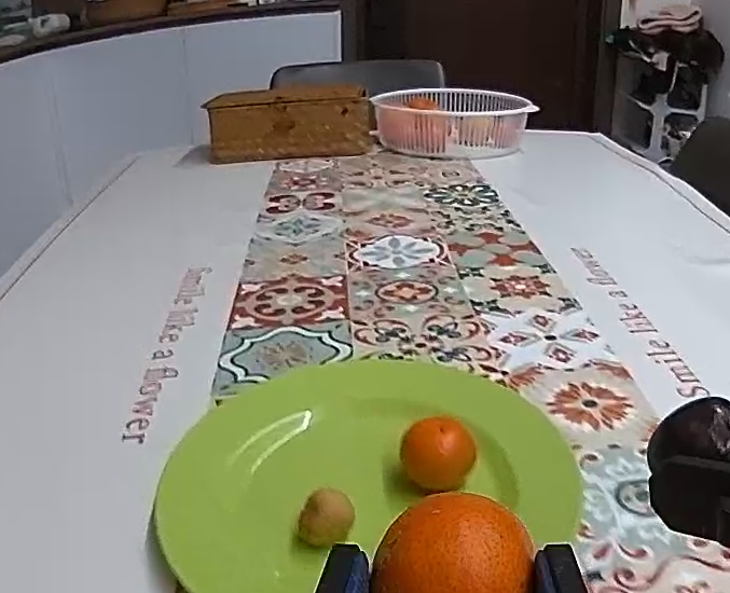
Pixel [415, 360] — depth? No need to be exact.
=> 42 centimetres.
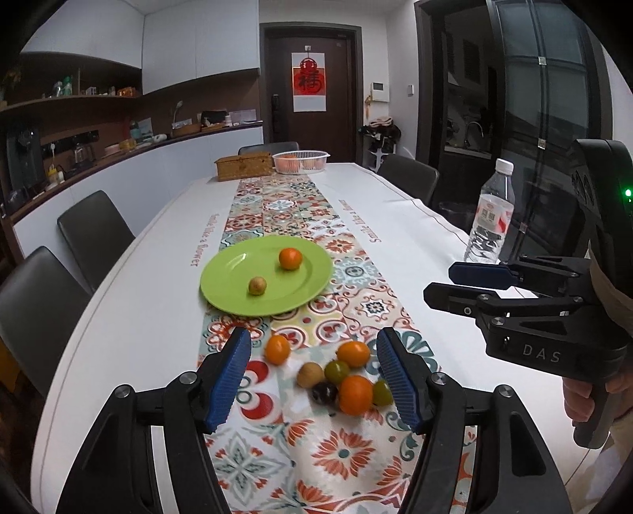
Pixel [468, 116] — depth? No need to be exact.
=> 202 centimetres.
